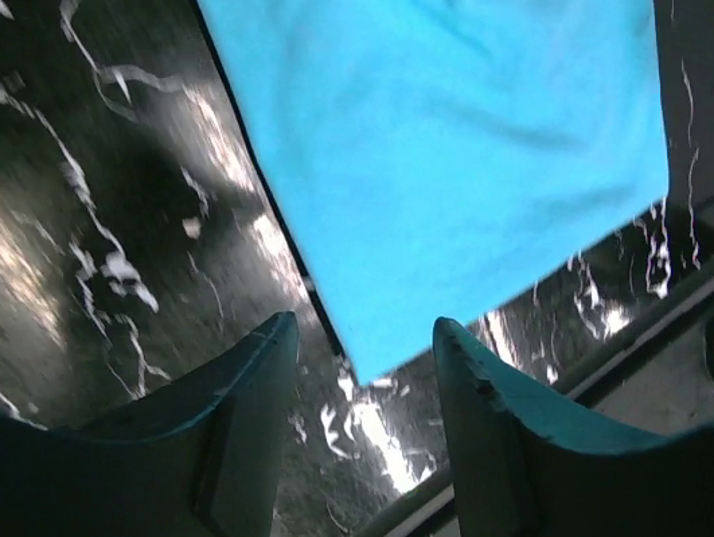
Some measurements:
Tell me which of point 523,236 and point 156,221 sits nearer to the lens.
Between point 523,236 and point 156,221, the one that comes first in depth is point 156,221.
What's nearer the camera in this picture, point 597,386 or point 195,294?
Of point 597,386 and point 195,294, the camera is closer to point 195,294.
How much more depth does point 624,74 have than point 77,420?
Along the depth axis, point 624,74 lies beyond point 77,420 by 2.3 inches.
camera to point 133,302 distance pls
Relative to the camera, point 133,302 sits at a depth of 8.2 inches.
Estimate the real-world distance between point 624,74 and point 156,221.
The direct distance between point 624,74 and point 156,221 works out to 9.7 inches.
